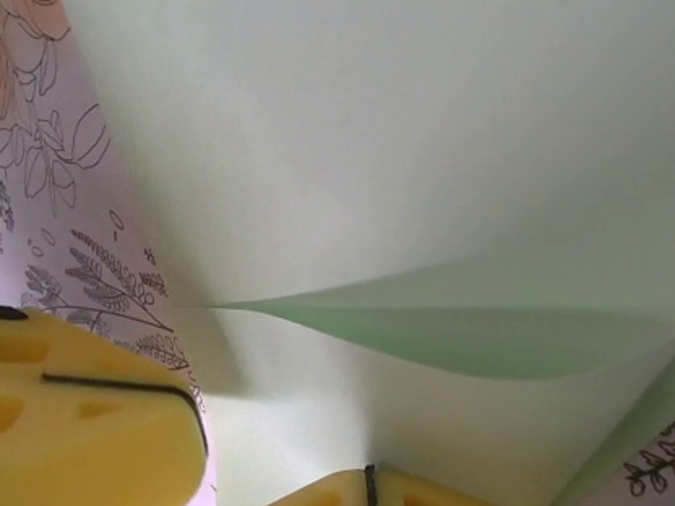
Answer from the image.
- far object the sheet at <442, 83> vs pixel <133, 492>: Pixel <133, 492>.
- pixel <649, 469> observed depth: 0.062 m.
- Euclidean the sheet at <442, 83>–pixel <649, 469>: 0.044 m.
- larger camera distance pixel <492, 383> or pixel <122, 404>: Pixel <122, 404>.
- pixel <653, 398> z distance from camera: 0.059 m.
- pixel <490, 73> distance from lens: 0.060 m.
